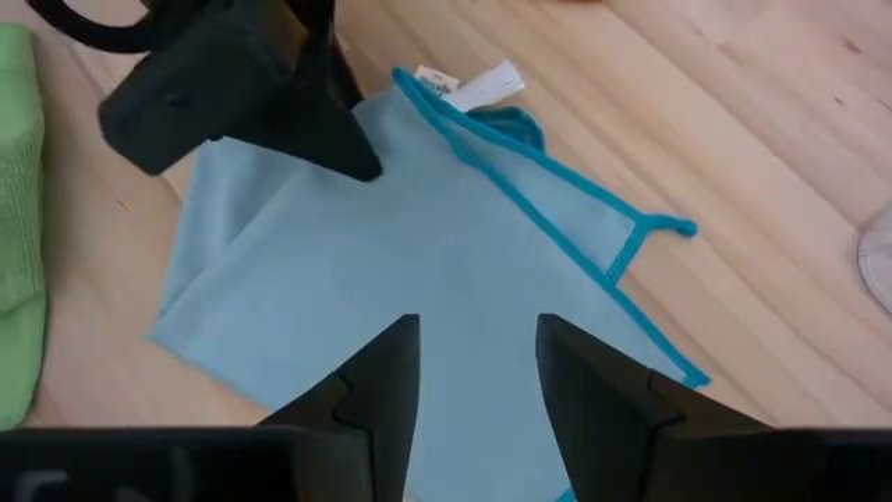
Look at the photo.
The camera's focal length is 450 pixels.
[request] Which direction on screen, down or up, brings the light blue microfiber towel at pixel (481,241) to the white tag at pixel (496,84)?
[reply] up
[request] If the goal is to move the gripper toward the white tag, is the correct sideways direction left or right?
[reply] right
